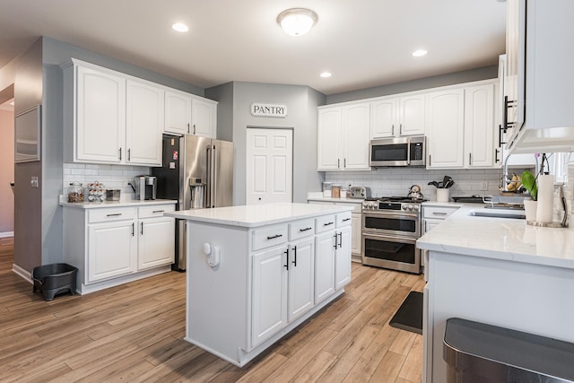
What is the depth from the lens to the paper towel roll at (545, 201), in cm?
180.1
